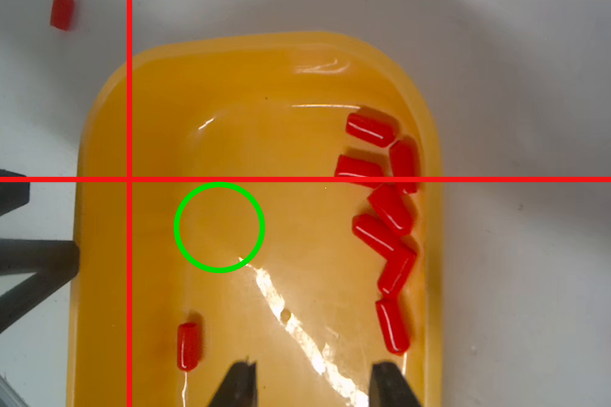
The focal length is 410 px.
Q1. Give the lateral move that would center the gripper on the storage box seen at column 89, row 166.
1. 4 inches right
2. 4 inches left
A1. 2

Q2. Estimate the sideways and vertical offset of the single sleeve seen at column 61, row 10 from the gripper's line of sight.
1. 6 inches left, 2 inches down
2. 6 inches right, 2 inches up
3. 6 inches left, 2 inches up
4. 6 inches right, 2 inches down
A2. 3

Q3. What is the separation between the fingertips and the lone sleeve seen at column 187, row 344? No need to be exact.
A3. 6 inches

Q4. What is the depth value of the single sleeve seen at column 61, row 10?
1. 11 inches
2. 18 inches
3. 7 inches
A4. 1

